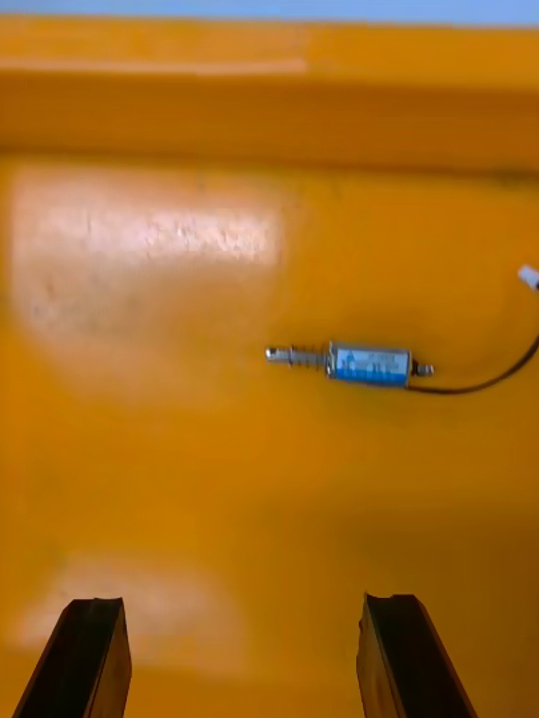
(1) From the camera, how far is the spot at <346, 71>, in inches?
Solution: Around 5.3 in
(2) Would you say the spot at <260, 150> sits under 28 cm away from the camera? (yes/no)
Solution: Yes
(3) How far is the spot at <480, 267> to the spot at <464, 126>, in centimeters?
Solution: Around 5.9 cm
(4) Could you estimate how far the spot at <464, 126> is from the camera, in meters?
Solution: Around 0.157 m
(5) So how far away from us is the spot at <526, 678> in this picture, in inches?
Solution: Around 8.3 in
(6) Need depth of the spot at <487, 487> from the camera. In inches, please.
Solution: Around 8.1 in
